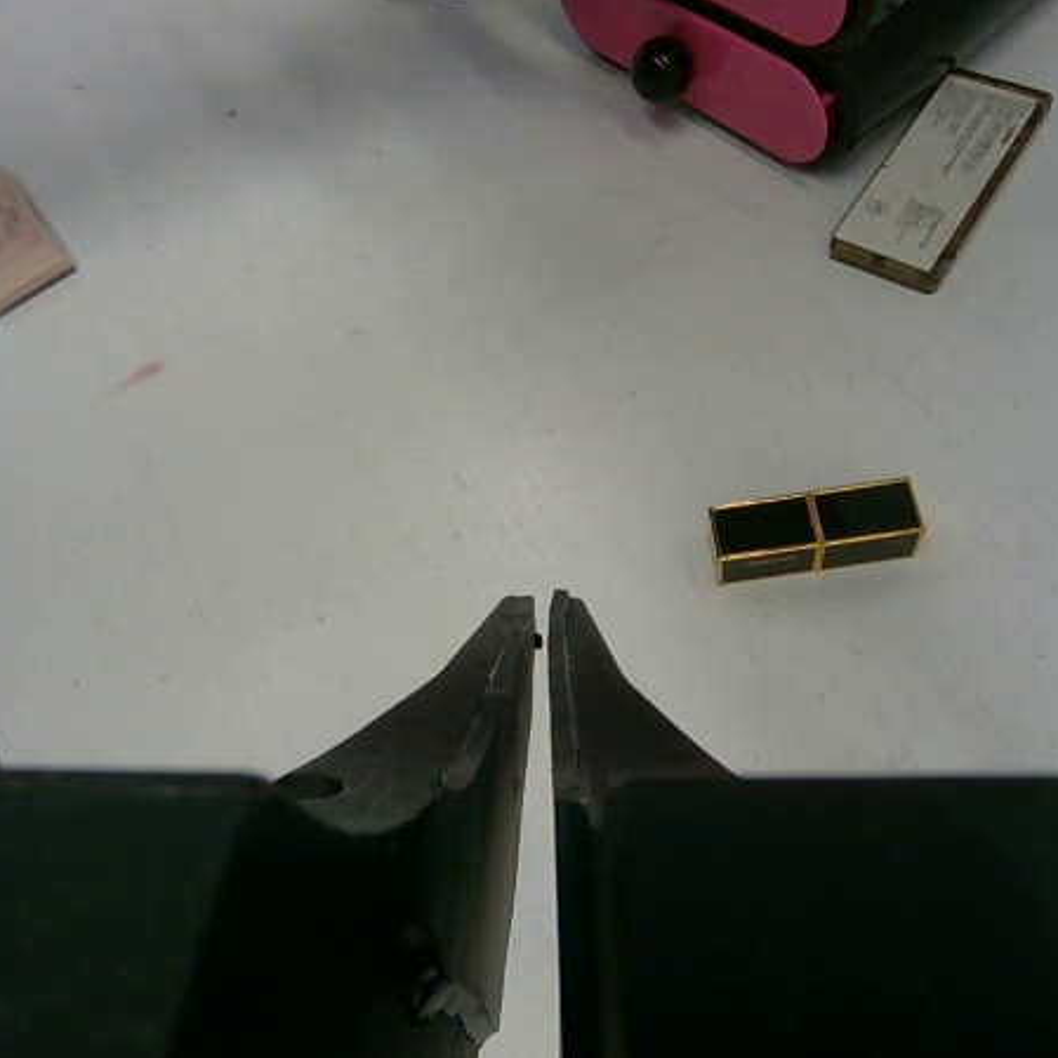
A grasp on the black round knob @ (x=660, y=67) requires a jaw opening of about 3 cm.
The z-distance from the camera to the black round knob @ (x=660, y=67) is 43 cm.
